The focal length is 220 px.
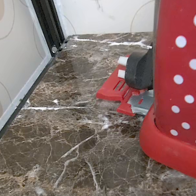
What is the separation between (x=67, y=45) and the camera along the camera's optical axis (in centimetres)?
42.3

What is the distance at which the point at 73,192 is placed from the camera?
0.665ft

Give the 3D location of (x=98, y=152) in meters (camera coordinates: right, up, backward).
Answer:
(0.001, -0.056, -0.231)

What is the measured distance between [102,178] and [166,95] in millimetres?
101

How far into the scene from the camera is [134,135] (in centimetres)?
23.8

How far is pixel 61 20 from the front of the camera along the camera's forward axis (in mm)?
482

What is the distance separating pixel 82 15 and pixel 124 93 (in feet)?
0.857

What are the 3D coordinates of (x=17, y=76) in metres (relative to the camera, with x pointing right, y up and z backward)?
(-0.144, 0.034, -0.414)

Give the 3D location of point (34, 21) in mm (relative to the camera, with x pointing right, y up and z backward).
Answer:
(-123, 135, -458)

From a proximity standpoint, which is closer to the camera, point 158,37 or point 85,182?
point 158,37

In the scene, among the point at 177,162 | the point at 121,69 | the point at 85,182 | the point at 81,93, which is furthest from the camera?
the point at 81,93

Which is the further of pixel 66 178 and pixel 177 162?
pixel 66 178

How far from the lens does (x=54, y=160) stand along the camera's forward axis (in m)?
0.235

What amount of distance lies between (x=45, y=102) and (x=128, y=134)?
13.3 cm

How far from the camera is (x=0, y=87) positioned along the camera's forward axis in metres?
0.377

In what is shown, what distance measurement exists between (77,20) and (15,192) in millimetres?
349

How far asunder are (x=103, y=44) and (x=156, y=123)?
0.795 ft

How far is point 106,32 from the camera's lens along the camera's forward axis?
467 mm

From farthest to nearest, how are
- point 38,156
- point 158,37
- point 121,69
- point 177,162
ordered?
1. point 121,69
2. point 38,156
3. point 177,162
4. point 158,37

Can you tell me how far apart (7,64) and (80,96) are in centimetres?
16.2

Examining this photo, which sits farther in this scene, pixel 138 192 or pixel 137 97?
pixel 137 97

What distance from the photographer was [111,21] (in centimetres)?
45.2

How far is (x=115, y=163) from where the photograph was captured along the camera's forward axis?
0.218 meters
